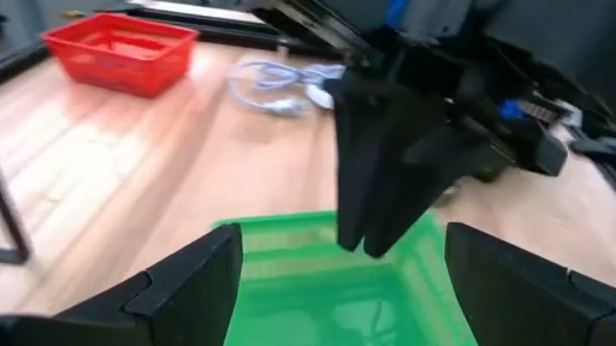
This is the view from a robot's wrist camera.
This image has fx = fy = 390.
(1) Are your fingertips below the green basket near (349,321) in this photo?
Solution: No
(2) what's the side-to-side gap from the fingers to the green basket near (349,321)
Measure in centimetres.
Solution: Right 1.6cm
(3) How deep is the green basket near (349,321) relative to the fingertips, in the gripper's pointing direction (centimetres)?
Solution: 12.0cm
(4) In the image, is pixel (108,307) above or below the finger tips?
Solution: Below
